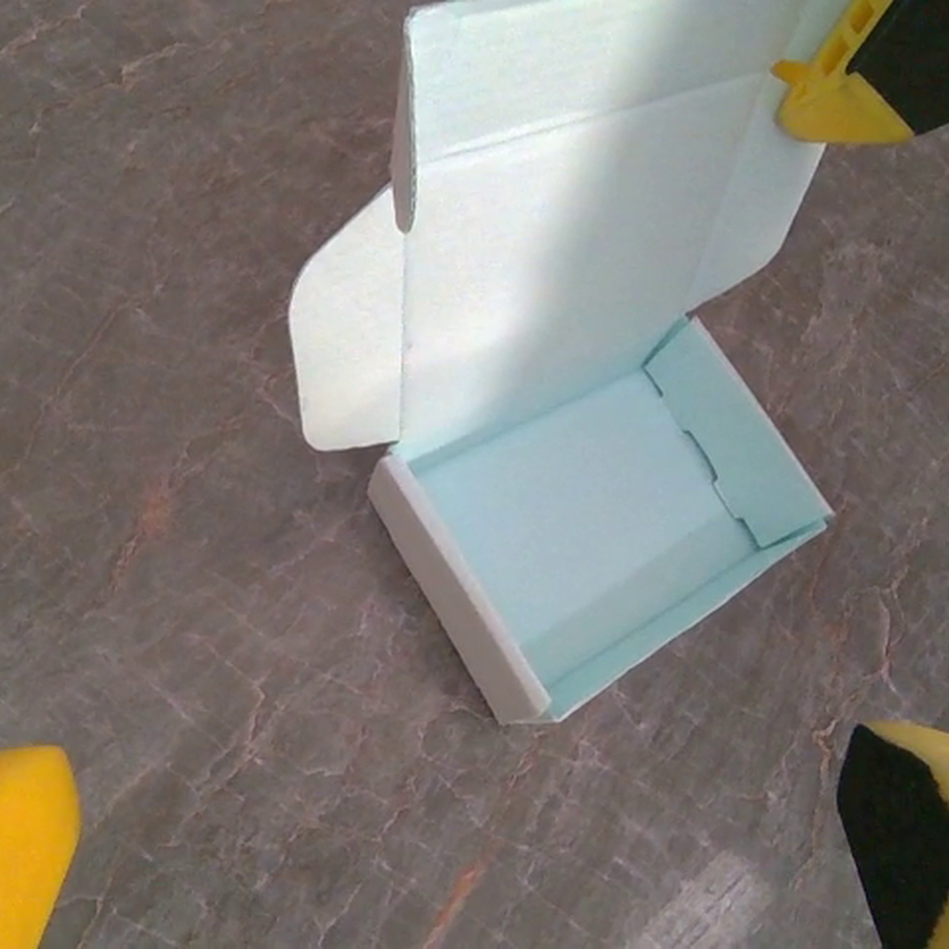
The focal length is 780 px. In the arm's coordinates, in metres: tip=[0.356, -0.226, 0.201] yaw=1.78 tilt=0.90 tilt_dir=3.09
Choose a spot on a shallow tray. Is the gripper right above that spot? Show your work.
Shallow tray: pixel (584, 515)
Where the gripper would land: (293, 796)
Gap right in the picture ≈ 0.111 m
Gap up in the picture ≈ 0.108 m
Picture right, in the arm's axes = (cos(yaw), sin(yaw)) = (cos(1.78), sin(1.78)) = (-0.208, 0.978)
Picture up, in the arm's axes = (-sin(yaw), cos(yaw)) = (-0.978, -0.208)
Move = gap right × picture right + gap up × picture up = 0.111 × (-0.208, 0.978) + 0.108 × (-0.978, -0.208) = (-0.129, 0.086) m
Target = tip + move = (0.356, -0.226) + (-0.129, 0.086) = (0.227, -0.140) m
Length of the move = √((-0.129)² + 0.086²) = 0.155 m
Lined up (within 0.02 m)? 0.155 ≥ 0.02, so no
